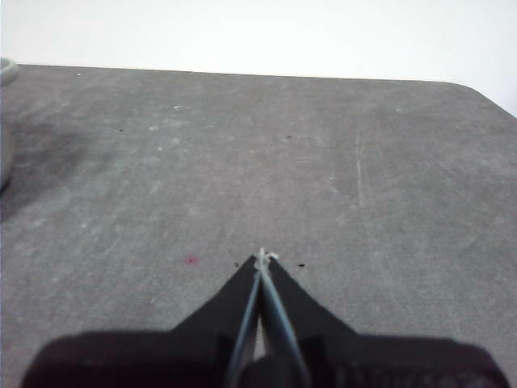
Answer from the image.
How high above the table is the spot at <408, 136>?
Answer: It's 0 millimetres up.
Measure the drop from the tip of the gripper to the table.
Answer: I'd estimate 114 millimetres.
